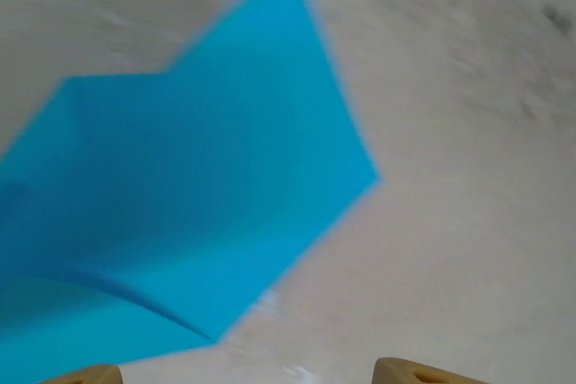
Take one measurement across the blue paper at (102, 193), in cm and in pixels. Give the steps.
Physical size ~ 11.0 cm
Endpoints: (53, 94), (181, 350)
Size in pixels = sqrt((181 - 53)**2 + (350 - 94)**2) = 286 px
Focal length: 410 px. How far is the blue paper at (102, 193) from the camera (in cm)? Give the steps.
Depth = focal length * physical size / size in pixels = 410 * 11.0 / 286 = 15.8 cm
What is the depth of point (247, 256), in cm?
18.0
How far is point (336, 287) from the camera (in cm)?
20.0
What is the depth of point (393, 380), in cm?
8.1
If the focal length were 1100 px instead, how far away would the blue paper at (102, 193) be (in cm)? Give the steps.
Depth = focal length * physical size / size in pixels = 1100 * 11.0 / 286 = 42.3 cm
